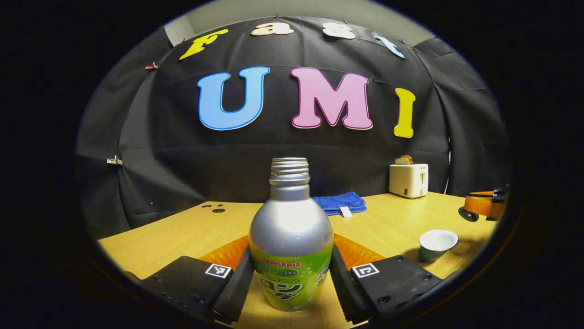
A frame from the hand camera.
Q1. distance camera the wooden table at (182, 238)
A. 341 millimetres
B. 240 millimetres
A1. B

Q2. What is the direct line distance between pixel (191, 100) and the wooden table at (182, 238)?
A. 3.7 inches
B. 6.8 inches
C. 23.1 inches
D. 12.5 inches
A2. C

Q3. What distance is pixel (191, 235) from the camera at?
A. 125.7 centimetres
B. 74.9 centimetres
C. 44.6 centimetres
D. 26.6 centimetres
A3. D

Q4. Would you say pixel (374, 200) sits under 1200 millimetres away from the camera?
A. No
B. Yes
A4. B

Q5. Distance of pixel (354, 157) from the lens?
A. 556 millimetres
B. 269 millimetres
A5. A

